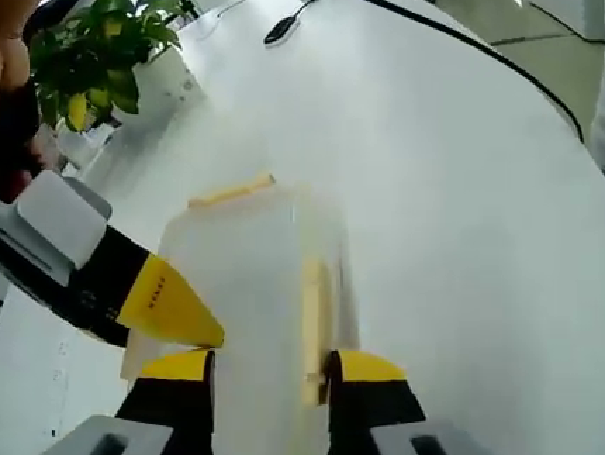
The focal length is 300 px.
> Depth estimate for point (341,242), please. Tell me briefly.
It's about 21.6 cm away.
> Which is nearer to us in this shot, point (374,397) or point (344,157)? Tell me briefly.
Point (374,397) is closer.
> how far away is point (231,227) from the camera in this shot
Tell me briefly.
Its depth is about 15.7 cm.
